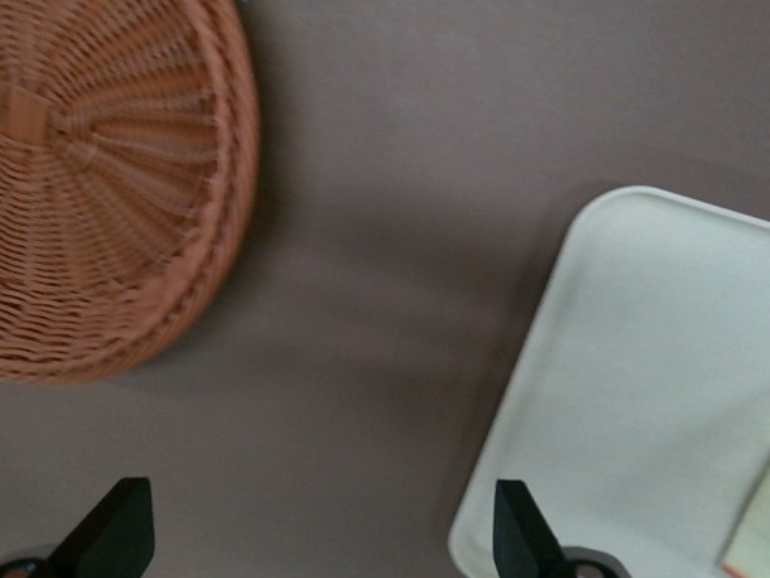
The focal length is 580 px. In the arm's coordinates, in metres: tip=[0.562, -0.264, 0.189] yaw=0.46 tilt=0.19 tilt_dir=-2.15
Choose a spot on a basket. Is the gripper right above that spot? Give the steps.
Basket: at (38, 143)
Going straight down, the gripper lands at: (400, 307)
Error right in the picture ~ -0.208 m
Error up in the picture ~ 0.095 m
Picture right, in the arm's axes = (cos(yaw), sin(yaw)) = (cos(0.46), sin(0.46)) = (0.896, 0.444)
Picture up, in the arm's axes = (-sin(yaw), cos(yaw)) = (-0.444, 0.896)
Move = error right * picture right + error up * picture up = -0.208 * (0.896, 0.444) + 0.095 * (-0.444, 0.896) = (-0.229, -0.007) m
New position = tip + move = (0.562, -0.264) + (-0.229, -0.007) = (0.333, -0.271) m
Length of the move = sqrt((-0.229)**2 + (-0.007)**2) = 0.229 m
Lined up (within 0.02 m)? 0.229 >= 0.02, so no
